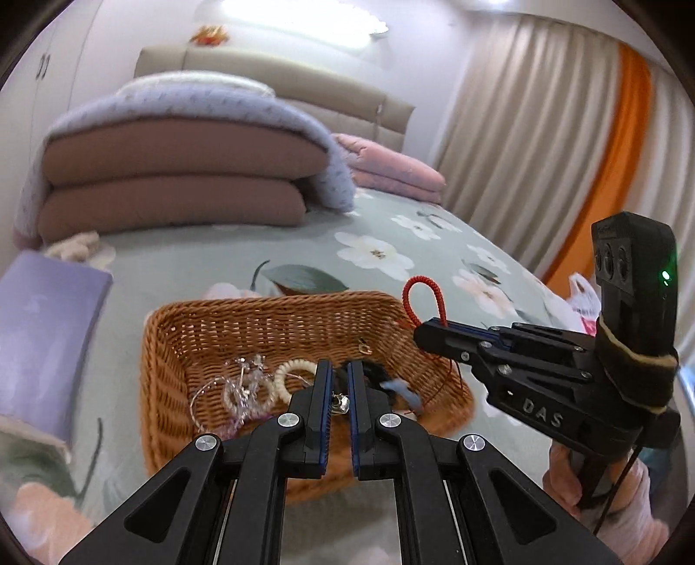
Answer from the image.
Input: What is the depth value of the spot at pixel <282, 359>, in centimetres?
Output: 27.1 centimetres.
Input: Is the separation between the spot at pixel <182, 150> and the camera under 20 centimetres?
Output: No.
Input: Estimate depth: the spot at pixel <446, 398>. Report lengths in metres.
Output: 0.250 metres.
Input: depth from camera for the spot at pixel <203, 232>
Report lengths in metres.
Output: 0.453 metres.
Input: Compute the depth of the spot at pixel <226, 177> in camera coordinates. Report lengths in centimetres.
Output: 45.0 centimetres.
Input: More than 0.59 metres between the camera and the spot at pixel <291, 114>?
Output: No.
